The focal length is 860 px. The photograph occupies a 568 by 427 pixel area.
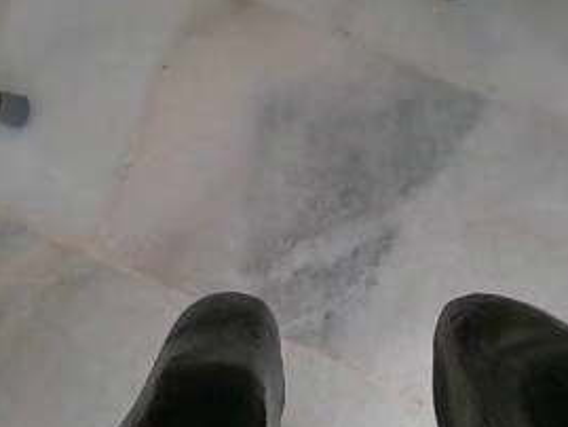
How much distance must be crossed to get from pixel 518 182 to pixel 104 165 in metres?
0.34

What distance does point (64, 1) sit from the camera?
0.73 m

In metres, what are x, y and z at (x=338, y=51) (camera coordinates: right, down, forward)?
(0.045, -0.134, 0.723)

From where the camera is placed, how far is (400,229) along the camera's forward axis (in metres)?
0.69

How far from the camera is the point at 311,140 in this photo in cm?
70.3

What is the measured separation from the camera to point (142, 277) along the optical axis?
671 mm

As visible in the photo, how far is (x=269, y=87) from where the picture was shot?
2.342 feet

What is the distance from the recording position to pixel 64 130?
2.297 ft

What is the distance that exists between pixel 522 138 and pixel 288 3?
0.23m

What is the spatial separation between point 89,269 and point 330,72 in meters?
0.26

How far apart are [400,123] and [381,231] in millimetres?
92

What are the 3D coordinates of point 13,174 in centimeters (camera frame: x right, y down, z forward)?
(-22.1, -3.2, 68.9)

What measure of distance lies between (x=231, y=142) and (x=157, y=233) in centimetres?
9.6

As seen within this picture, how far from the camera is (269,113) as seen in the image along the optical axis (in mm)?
708

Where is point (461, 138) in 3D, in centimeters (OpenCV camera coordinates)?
(14.4, -6.0, 70.7)

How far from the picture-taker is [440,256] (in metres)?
0.68

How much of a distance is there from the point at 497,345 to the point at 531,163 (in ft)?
2.13

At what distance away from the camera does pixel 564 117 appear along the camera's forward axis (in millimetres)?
715
